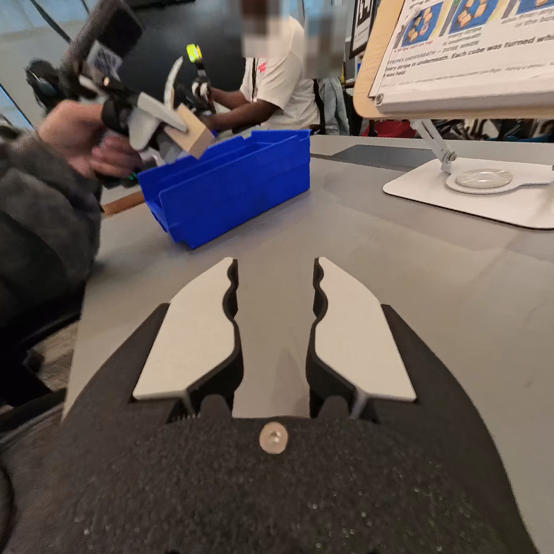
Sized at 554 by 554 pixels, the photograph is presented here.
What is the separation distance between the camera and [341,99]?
1.181 meters

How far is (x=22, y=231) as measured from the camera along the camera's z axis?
296mm

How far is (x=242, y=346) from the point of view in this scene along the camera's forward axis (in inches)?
8.72

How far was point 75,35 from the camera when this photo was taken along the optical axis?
3.305m

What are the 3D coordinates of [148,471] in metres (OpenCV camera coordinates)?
(-0.025, 0.037, 0.044)

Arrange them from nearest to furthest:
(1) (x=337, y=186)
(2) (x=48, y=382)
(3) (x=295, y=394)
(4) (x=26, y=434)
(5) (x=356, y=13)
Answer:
(3) (x=295, y=394) < (4) (x=26, y=434) < (1) (x=337, y=186) < (5) (x=356, y=13) < (2) (x=48, y=382)

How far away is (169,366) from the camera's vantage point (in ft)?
0.222

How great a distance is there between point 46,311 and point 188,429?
1.517 feet

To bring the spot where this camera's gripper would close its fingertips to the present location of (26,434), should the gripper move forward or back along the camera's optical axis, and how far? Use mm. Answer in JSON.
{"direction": "forward", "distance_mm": 123}

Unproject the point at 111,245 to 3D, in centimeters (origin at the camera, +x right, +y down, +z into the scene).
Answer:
(-34.7, -6.6, 48.8)

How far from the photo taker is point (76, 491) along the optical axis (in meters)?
0.045

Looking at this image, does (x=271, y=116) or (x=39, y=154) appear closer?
(x=39, y=154)

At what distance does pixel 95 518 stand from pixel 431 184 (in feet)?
1.530

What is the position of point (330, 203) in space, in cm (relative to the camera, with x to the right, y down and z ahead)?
(9.3, -12.7, 40.4)

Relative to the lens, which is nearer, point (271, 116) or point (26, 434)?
point (26, 434)

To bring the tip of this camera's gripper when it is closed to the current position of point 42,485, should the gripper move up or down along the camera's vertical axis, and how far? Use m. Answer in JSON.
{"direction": "down", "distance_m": 0.050}

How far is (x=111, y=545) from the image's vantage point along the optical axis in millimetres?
37

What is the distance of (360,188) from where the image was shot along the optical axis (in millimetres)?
424

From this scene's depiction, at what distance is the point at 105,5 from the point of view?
0.264 meters

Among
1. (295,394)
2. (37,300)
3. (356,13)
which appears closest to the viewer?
(295,394)

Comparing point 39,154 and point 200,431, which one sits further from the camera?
point 39,154

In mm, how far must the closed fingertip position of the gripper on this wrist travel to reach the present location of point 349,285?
54

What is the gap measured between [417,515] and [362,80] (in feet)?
1.476

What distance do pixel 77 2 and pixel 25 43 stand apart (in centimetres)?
90.4

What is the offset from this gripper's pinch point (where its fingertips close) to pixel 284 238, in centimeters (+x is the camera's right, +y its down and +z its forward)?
(1.3, -5.0, 21.0)
